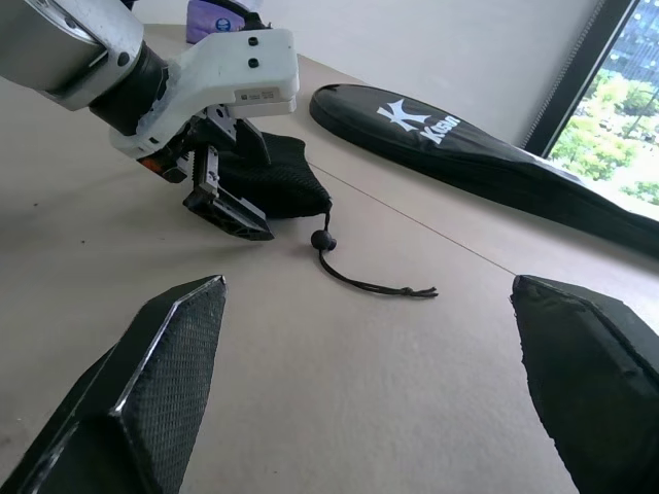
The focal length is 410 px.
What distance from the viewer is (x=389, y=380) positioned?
229 millimetres

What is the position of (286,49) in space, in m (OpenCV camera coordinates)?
(-0.020, -0.110, 0.227)

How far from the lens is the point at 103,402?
2.24 inches

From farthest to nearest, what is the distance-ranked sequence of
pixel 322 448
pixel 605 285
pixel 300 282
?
pixel 605 285 → pixel 300 282 → pixel 322 448

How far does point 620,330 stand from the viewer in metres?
0.067

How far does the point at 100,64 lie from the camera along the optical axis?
0.653ft

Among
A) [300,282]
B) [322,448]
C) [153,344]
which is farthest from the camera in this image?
[300,282]

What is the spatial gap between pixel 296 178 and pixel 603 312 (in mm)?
260

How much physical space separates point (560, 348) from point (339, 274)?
0.219 meters

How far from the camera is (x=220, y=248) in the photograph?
28.2 centimetres

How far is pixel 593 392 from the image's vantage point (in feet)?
0.225

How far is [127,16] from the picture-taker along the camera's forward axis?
208mm

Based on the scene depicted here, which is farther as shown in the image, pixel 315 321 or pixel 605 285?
pixel 605 285

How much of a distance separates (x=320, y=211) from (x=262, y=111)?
10.5 centimetres

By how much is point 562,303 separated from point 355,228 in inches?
10.93

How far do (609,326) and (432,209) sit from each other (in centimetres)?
37.6

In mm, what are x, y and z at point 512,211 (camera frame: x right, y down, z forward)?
(223, -43, 482)

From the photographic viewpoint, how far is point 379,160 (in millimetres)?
513

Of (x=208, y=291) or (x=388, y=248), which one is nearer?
(x=208, y=291)

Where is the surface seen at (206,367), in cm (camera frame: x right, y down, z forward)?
(-2.5, 2.6, 8.8)

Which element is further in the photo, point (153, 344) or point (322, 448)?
point (322, 448)

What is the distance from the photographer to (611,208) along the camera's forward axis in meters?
0.455

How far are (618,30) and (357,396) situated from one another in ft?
3.708
